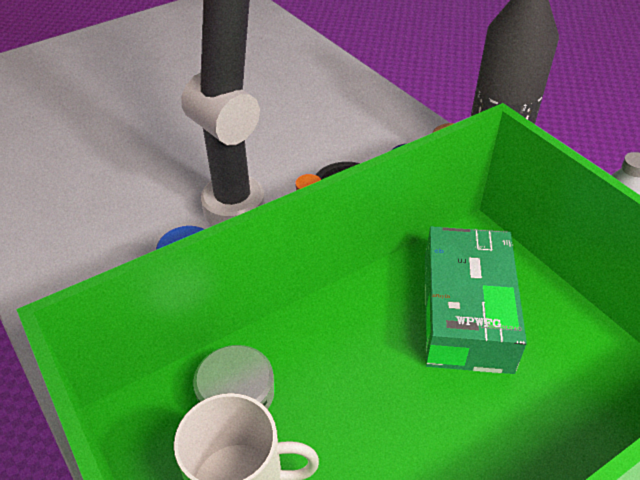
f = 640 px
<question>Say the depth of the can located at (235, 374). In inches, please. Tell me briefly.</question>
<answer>Somewhere near 27.0 inches.</answer>
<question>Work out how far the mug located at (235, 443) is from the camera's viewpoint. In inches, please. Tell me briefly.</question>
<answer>26.0 inches, roughly.</answer>
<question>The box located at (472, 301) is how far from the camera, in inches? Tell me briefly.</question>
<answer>28.4 inches or so.</answer>
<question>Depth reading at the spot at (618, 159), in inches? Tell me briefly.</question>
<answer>Somewhere near 79.0 inches.</answer>
